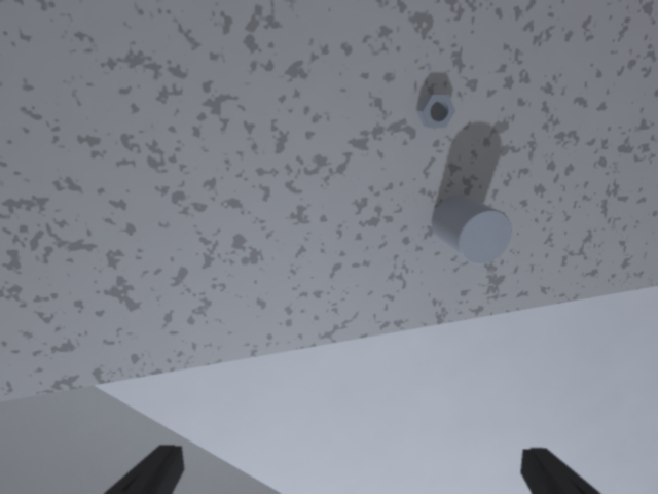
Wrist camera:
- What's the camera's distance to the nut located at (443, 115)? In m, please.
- about 0.178 metres
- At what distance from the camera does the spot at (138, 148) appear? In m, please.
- about 0.161 metres
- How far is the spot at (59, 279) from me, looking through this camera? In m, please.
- about 0.172 metres
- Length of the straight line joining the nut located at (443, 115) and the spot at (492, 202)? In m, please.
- about 0.052 metres
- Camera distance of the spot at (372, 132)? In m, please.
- about 0.178 metres
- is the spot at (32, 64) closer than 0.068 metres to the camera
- no
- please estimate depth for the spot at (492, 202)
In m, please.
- about 0.202 metres
